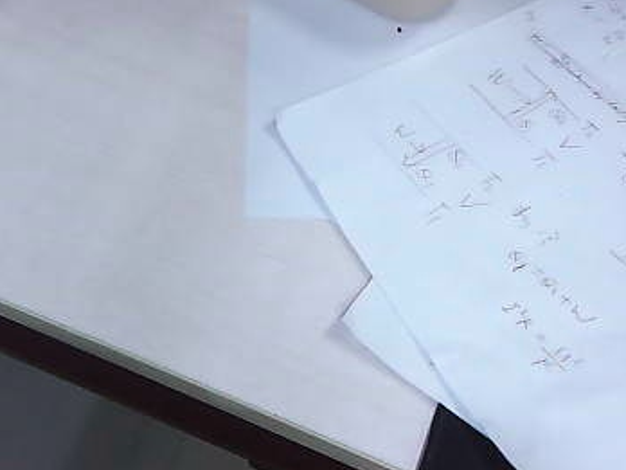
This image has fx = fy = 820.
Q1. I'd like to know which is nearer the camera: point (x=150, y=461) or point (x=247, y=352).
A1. point (x=247, y=352)

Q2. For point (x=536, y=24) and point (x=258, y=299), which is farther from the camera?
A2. point (x=536, y=24)

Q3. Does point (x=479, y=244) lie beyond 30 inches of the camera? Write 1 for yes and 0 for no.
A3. 0

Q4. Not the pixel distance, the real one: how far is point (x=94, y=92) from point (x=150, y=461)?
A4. approx. 30.6 inches

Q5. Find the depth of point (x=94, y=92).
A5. approx. 16.5 inches

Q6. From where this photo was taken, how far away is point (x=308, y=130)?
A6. approx. 16.3 inches

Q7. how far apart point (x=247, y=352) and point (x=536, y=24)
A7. approx. 9.6 inches

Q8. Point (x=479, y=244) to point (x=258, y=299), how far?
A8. approx. 4.2 inches

